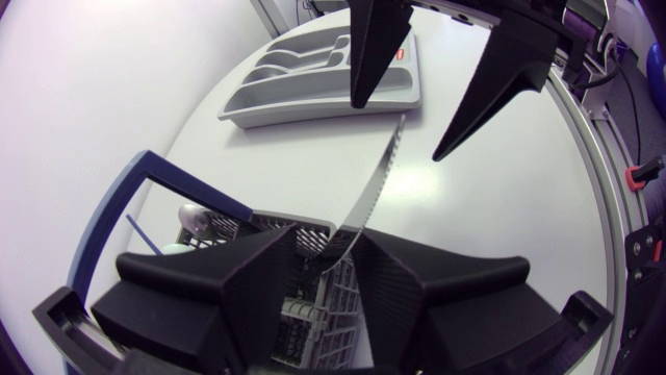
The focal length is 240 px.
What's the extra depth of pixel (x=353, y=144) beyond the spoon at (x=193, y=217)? 14.0 cm
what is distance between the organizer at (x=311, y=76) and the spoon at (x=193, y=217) 30.3 cm
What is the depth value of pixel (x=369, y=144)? 31.0 cm
